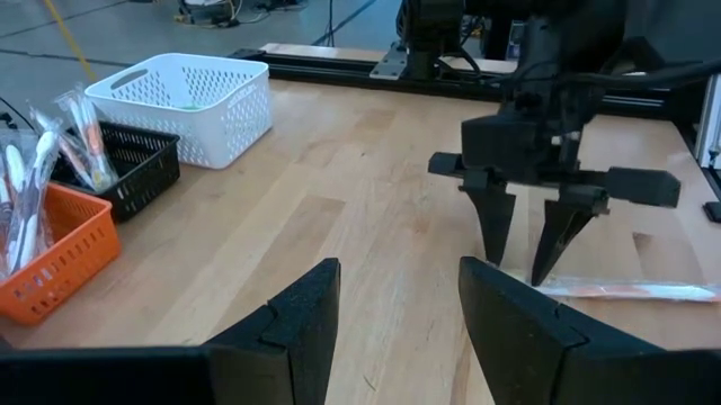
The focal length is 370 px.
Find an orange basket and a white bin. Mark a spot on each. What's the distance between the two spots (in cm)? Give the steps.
Orange basket: at (41, 286), depth ≈ 28.7 cm
White bin: at (192, 96), depth ≈ 56.0 cm
Difference across the image ≈ 23.4 cm
Depth difference = 56.0 - 28.7 = 27.3 cm
Distance = √(difference across the image² + depth difference²) = √(23.4² + 27.3²) = 36.0 cm
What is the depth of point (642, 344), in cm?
5.9
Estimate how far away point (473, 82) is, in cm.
56.4
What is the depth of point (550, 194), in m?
0.393
